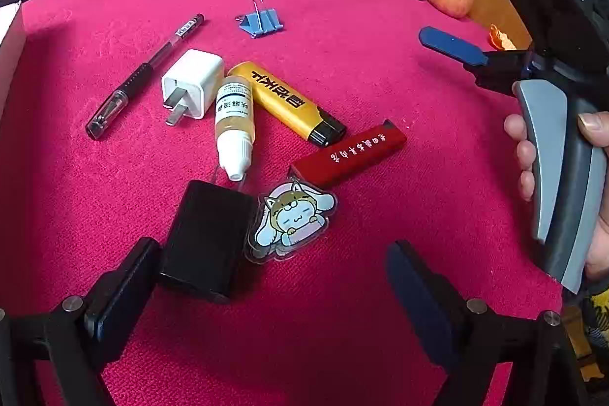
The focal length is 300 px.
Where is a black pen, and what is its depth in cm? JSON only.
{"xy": [136, 82], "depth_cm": 16.4}
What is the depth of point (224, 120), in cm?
14.5
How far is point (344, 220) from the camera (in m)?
0.143
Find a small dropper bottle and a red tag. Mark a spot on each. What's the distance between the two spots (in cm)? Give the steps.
Small dropper bottle: at (234, 125), depth: about 14.4 cm
Red tag: at (335, 163), depth: about 14.8 cm
Gap in the image plane: about 5.3 cm
Depth gap = 14.8 - 14.4 = 0.4 cm
Total distance = sqrt(gap in the image plane^2 + depth gap^2) = sqrt(5.3^2 + 0.4^2) = 5.3 cm
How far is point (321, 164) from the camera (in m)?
0.146
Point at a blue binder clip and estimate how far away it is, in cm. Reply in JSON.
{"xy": [261, 22], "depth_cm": 22.9}
